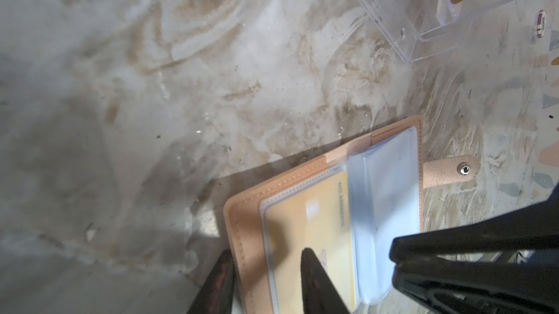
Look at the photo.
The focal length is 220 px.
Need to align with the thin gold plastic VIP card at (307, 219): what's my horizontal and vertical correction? right by 2.1 cm, up by 0.4 cm
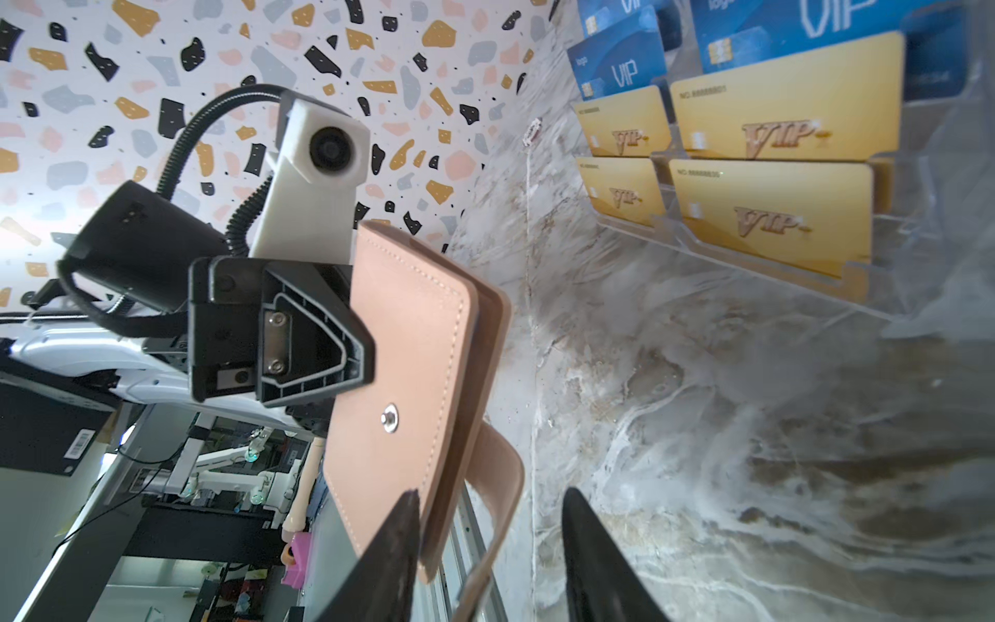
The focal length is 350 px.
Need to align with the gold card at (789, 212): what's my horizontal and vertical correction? right by 12.1 cm, up by 5.7 cm
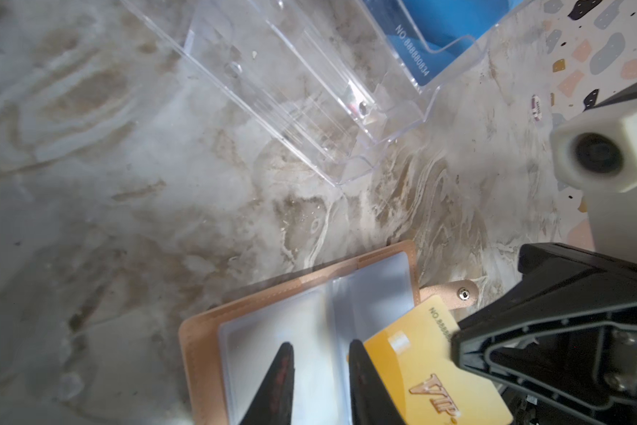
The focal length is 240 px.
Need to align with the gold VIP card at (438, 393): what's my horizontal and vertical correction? right by 6.1 cm, down by 4.4 cm
